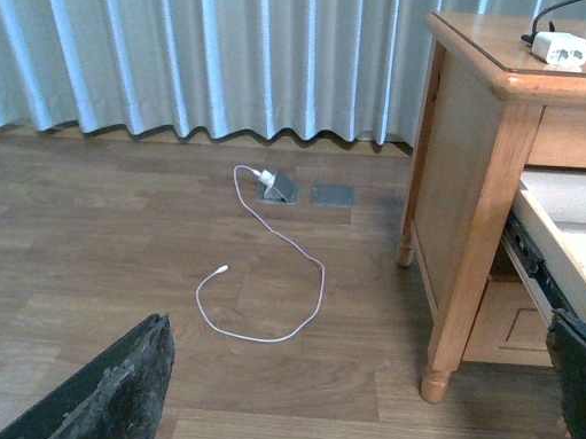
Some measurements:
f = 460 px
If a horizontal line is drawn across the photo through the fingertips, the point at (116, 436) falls below it.
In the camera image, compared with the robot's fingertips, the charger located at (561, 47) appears higher.
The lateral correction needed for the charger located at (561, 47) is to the right.
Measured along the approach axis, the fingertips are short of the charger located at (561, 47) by 38.3cm.
